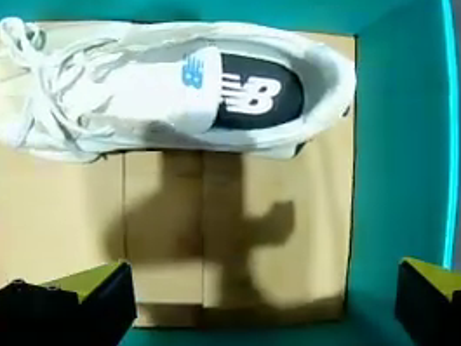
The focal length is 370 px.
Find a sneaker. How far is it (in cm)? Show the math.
Location: (66, 91)
Edge pixels: (158, 149), (160, 25)
Apparent size = √((160 − 158)² + (149 − 25)²) = 124 px
Physical size ≈ 7.4 cm
Depth = focal length × physical size / apparent size = 370 × 7.4 / 124 = 22.1 cm
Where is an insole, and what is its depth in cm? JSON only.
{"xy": [263, 91], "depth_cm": 28.0}
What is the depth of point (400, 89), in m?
0.274
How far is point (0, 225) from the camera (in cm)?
26.1
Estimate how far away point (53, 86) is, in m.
0.200
